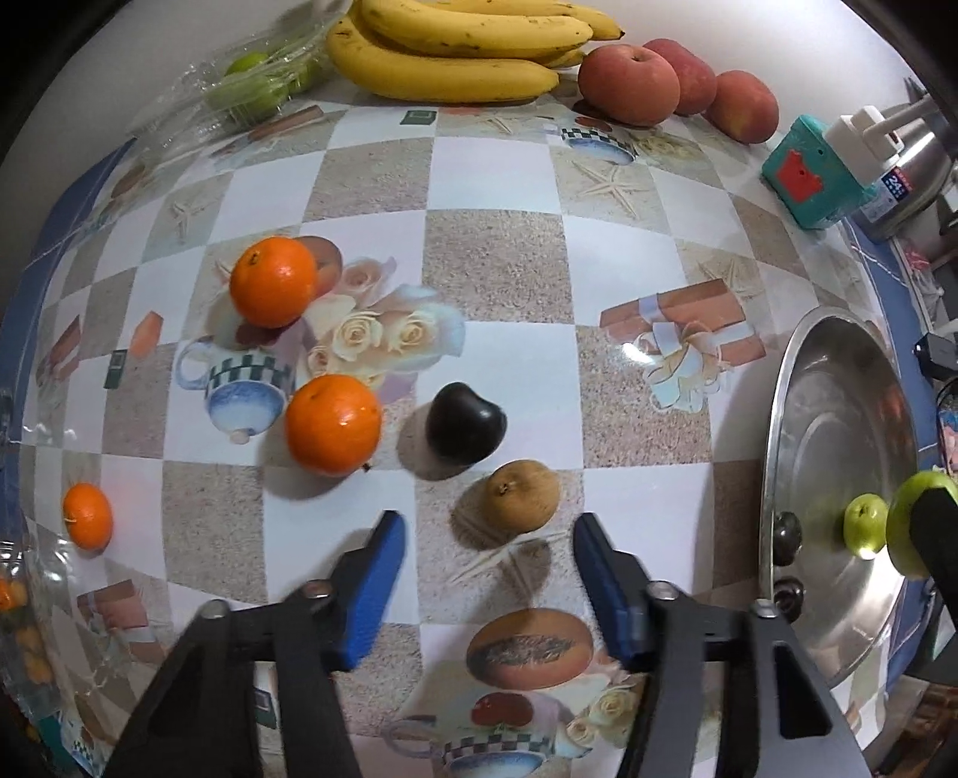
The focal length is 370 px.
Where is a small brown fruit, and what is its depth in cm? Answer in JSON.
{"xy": [524, 492], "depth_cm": 11.7}
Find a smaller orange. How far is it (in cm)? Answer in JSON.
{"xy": [274, 279], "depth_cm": 11.8}
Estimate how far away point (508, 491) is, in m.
0.12
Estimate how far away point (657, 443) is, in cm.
14.6
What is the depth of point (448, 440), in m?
0.12
